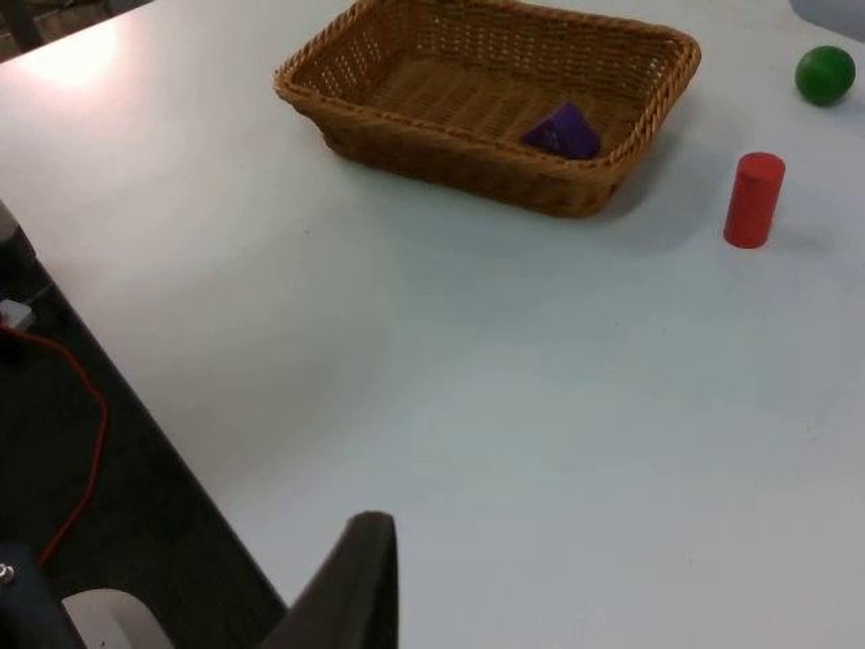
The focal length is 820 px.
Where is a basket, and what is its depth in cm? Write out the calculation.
Pixel: (448, 154)
Opposite edges: (281, 66), (659, 129)
Span in pixels = sqrt((659 - 281)**2 + (129 - 66)**2) = 383 px
Physical span ~ 30.3 cm
Depth = focal length * physical span / span in pixels = 820 * 30.3 / 383 = 64.9 cm
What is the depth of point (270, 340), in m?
0.547
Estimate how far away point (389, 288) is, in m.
0.571
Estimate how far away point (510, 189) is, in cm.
60.5
